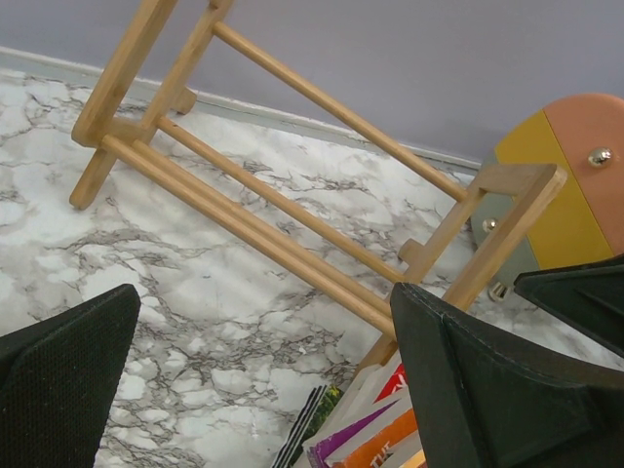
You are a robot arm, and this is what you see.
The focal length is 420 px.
Tell me the distance between the camera and point <62, 387>. Give it in centimeters. Just the number.
9.3
From the camera's point of view, is point <490, 156> or point <121, 402> farther away?
point <490, 156>
distance from camera to point <399, 338> in centimeters? Just the number.
14.3
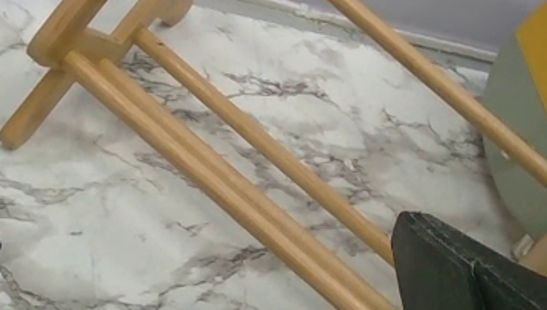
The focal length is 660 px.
Tell me the distance between the camera and point <269, 106>. Give it in centimeters. Just the number.
57.7
From the camera's point of view, is point <503, 148> or point <411, 271> farther away?
point <503, 148>
distance from camera to point <104, 61> in centimeters? Just the number.
45.9
